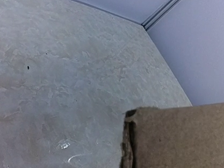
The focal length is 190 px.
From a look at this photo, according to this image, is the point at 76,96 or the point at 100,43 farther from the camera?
the point at 100,43

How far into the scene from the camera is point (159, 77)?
0.58m

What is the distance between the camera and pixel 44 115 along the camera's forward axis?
25.9 centimetres

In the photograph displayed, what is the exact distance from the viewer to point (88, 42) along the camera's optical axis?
435 millimetres

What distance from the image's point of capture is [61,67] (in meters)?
0.33

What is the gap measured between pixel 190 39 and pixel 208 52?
9.3 centimetres

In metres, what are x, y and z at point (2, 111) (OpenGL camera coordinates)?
(-0.142, -0.037, -0.218)

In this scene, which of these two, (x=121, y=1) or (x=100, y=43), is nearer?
(x=100, y=43)

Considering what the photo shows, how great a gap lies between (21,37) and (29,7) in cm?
9.9

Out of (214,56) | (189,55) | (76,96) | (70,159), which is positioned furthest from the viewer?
(189,55)

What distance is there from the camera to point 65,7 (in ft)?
1.49

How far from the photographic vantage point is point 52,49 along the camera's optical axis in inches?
13.47

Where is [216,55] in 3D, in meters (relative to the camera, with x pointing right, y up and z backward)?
(0.388, 0.103, -0.625)

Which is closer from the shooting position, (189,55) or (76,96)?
(76,96)

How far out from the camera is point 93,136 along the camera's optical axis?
29.4 centimetres

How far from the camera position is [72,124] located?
0.926 feet

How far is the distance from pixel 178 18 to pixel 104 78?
1.707ft

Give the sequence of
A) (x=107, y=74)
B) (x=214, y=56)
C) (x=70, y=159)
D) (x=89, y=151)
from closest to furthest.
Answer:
(x=70, y=159), (x=89, y=151), (x=107, y=74), (x=214, y=56)

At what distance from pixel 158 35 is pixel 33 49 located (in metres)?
0.62

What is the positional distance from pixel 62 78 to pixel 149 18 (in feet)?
1.99

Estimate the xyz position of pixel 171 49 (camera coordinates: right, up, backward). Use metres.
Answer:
(0.247, 0.144, -0.760)

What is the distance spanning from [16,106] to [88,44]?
241mm

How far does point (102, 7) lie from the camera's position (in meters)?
0.63
